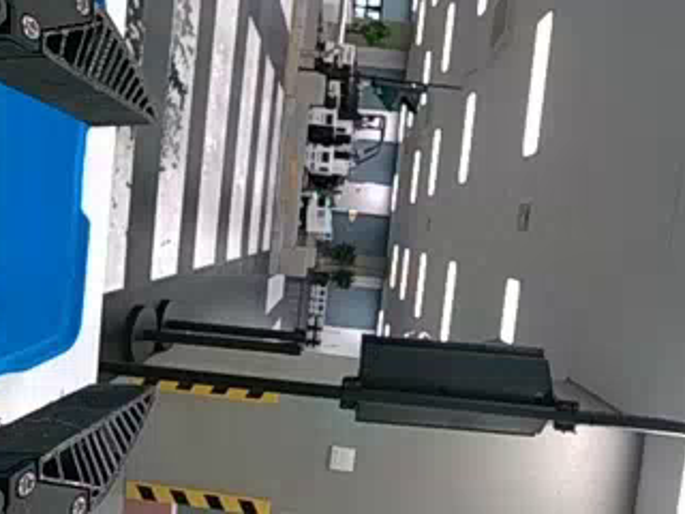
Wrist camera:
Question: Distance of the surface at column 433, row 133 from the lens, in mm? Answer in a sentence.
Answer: From the lens, the surface at column 433, row 133 is about 8567 mm away.

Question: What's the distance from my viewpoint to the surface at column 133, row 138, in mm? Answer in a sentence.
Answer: The camera sees the surface at column 133, row 138 at a depth of 2169 mm.

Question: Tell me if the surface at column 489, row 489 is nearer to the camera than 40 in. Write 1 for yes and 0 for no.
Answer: 0

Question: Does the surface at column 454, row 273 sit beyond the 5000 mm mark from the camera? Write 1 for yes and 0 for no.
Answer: 1

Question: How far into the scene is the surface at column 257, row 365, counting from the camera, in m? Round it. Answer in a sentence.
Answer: The surface at column 257, row 365 lies at roughly 2.69 m from the camera.

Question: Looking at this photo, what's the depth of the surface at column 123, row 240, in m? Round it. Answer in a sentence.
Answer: From where the picture was taken, the surface at column 123, row 240 is about 2.17 m away.

